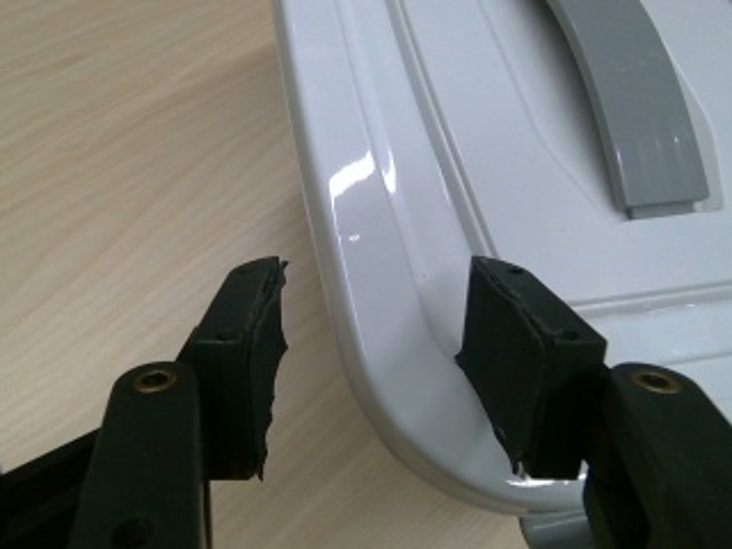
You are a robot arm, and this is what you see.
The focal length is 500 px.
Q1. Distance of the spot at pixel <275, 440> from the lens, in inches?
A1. Roughly 8.6 in.

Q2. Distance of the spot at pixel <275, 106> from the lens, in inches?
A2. Roughly 11.9 in.

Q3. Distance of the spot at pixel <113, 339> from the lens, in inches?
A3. Roughly 9.0 in.

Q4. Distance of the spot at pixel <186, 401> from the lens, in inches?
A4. Roughly 2.6 in.

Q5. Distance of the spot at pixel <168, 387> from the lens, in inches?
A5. Roughly 2.7 in.

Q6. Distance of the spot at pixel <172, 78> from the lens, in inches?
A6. Roughly 11.9 in.

